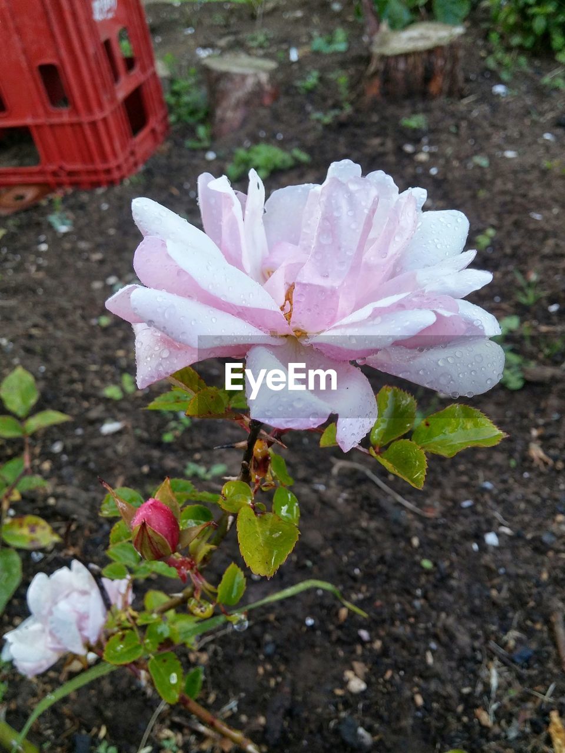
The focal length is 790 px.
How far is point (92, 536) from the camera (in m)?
0.35
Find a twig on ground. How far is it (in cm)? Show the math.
Pixel: (378, 483)
Edge pixels: (332, 459), (430, 516)
Span in the image = √((430 - 332)² + (516 - 459)²) = 113 px
Actual span ≈ 5.5 cm
Distance from the camera = focal length · actual span / span in the image = 790 · 5.5 / 113 = 38.5 cm
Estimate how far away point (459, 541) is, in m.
0.35
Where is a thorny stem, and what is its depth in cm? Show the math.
Pixel: (221, 519)
Edge pixels: (163, 613), (262, 425)
Span in the image = √((262 - 163)² + (613 - 425)²) = 212 px
Actual span ≈ 5.9 cm
Distance from the camera = focal length · actual span / span in the image = 790 · 5.9 / 212 = 22.0 cm
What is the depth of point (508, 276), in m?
0.49
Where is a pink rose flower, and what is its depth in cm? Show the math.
Pixel: (311, 292)
Edge pixels: (136, 271), (495, 319)
Span in the image = √((495 - 136)² + (319 - 271)²) = 362 px
Actual span ≈ 8.2 cm
Distance from the camera = focal length · actual span / span in the image = 790 · 8.2 / 362 = 17.9 cm
